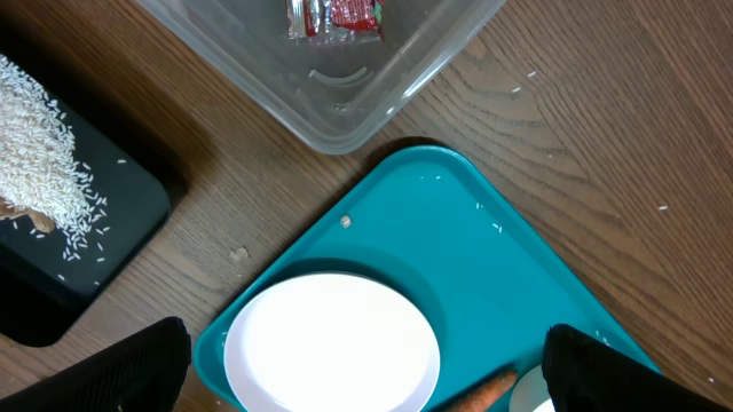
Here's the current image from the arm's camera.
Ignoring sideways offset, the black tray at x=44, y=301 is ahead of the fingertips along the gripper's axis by 17.6 centimetres.
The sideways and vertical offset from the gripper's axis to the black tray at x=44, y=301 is 27.7 centimetres left and 13.9 centimetres down.
